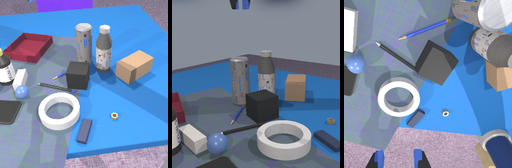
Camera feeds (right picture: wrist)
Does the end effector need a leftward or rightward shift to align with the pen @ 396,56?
left
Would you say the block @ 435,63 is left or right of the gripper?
right
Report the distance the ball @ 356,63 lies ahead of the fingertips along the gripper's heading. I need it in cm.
22.0 centimetres
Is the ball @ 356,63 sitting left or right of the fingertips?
left
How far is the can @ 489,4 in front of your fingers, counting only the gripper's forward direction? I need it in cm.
12.4 centimetres
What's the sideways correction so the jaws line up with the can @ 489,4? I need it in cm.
10.7 centimetres to the right
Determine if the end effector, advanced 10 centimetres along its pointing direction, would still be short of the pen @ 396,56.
yes
